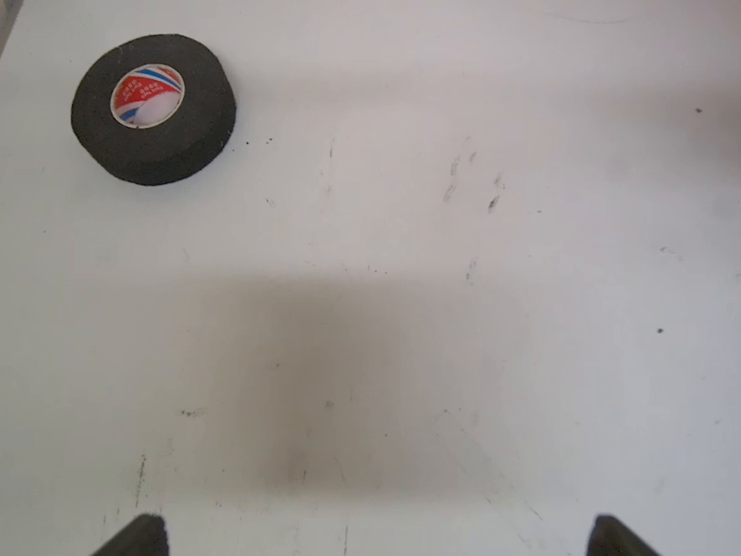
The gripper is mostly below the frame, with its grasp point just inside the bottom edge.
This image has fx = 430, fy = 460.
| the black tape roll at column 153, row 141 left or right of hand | Left |
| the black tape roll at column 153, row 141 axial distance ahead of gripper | 0.18 metres |
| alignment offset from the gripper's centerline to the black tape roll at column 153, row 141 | Left: 0.12 metres; up: 0.05 metres |
